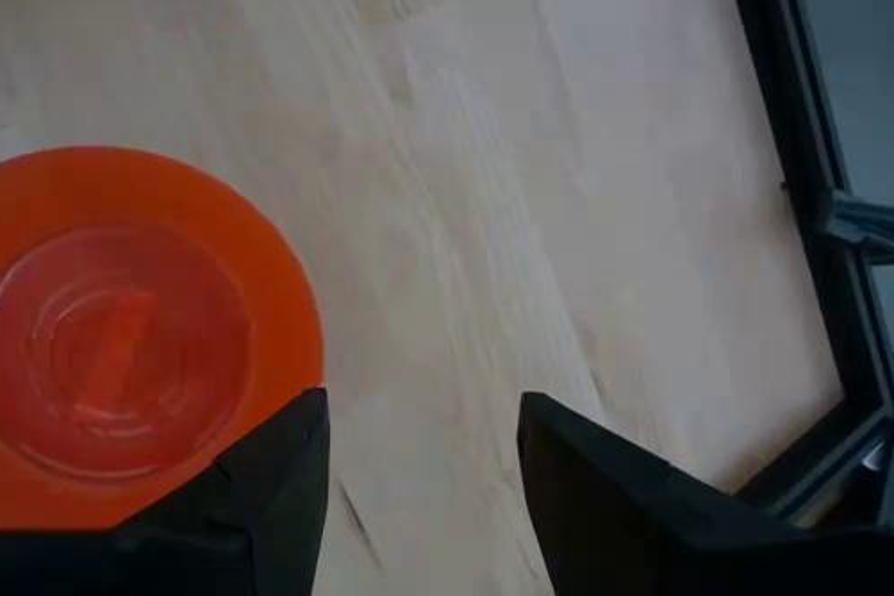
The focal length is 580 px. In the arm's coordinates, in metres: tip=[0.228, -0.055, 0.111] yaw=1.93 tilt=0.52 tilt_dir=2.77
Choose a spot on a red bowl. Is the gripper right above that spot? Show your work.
Red bowl: at (81, 336)
Spot straight below the gripper: (296, 380)
Gap right in the picture ≈ -0.068 m
Gap up in the picture ≈ 0.014 m
Picture right, in the arm's axes = (cos(yaw), sin(yaw)) = (cos(1.93), sin(1.93)) = (-0.352, 0.936)
Picture up, in the arm's axes = (-sin(yaw), cos(yaw)) = (-0.936, -0.352)
Move = gap right × picture right + gap up × picture up = -0.068 × (-0.352, 0.936) + 0.014 × (-0.936, -0.352) = (0.011, -0.069) m
Goal = tip + move = (0.228, -0.055) + (0.011, -0.069) = (0.239, -0.124) m
Distance to move = √(0.011² + (-0.069)²) = 0.070 m
Lined up (within 0.02 m)? 0.070 ≥ 0.02, so no
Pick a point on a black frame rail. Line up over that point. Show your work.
Black frame rail: at (841, 209)
Spot straight below the gripper: (296, 380)
Gap right in the picture ≈ 0.302 m
Gap up in the picture ≈ 0.083 m
Picture right, in the arm's axes = (cos(yaw), sin(yaw)) = (cos(1.93), sin(1.93)) = (-0.352, 0.936)
Picture up, in the arm's axes = (-sin(yaw), cos(yaw)) = (-0.936, -0.352)
Move = gap right × picture right + gap up × picture up = 0.302 × (-0.352, 0.936) + 0.083 × (-0.936, -0.352) = (-0.184, 0.253) m
Goal = tip + move = (0.228, -0.055) + (-0.184, 0.253) = (0.044, 0.198) m
Distance to move = √((-0.184)² + 0.253²) = 0.313 m
Lined up already (within 0.02 m)? 0.313 ≥ 0.02, so no
